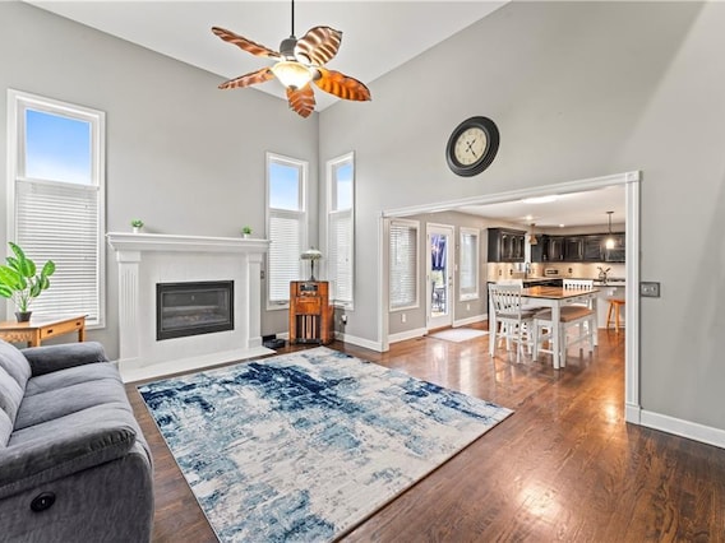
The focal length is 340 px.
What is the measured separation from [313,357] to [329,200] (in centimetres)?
276

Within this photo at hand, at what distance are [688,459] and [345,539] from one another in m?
2.34

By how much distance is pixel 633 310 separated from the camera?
2.67 m

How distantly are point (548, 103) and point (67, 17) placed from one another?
5.33 metres

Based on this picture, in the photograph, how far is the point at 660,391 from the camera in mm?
2562

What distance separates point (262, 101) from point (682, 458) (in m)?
6.41

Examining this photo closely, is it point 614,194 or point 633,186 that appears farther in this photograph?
point 614,194

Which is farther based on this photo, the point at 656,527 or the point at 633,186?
the point at 633,186

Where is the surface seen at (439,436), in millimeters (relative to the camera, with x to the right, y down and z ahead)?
(591, 1248, 2516)

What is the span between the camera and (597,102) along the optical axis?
9.40ft

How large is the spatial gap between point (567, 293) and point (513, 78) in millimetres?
2864

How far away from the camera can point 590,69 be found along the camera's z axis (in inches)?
115

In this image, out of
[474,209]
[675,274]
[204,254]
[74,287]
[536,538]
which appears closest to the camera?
[536,538]

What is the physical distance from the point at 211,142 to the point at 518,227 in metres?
7.50

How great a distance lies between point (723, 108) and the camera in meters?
2.26

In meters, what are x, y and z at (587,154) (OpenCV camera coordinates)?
(2.04, -1.06, 2.93)

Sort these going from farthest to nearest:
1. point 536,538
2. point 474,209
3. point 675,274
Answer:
point 474,209 > point 675,274 > point 536,538

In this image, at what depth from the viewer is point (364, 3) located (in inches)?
141

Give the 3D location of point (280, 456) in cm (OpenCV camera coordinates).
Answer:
(-55, 126, 232)

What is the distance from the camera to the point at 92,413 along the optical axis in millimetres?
1838

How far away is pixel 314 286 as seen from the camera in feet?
18.0

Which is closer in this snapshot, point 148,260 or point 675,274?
point 675,274

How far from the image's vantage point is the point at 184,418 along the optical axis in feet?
9.53
